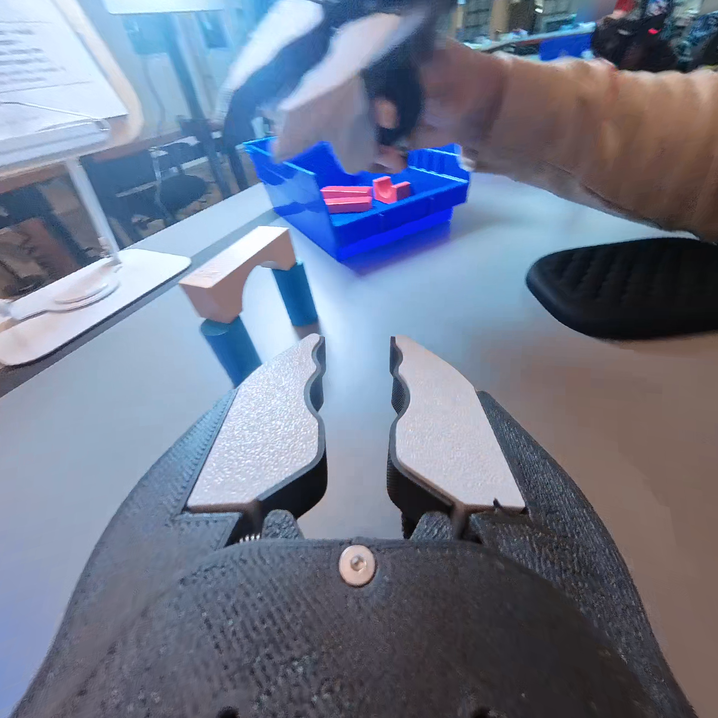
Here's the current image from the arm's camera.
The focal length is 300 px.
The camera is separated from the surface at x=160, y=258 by 43.9 cm.
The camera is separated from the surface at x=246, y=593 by 4.6 cm.
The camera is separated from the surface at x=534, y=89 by 22.6 cm.
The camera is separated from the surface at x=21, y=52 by 27.8 cm.
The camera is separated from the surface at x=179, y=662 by 4.0 cm.
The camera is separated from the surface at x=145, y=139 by 137.7 cm.
